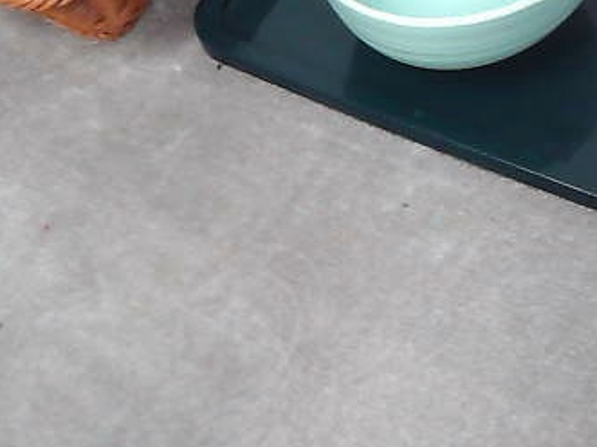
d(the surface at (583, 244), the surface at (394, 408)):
9 centimetres.
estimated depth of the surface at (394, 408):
29 centimetres.
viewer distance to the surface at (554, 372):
29 centimetres.
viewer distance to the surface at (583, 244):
31 centimetres.
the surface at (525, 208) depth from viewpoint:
32 centimetres.
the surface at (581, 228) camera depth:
31 centimetres.
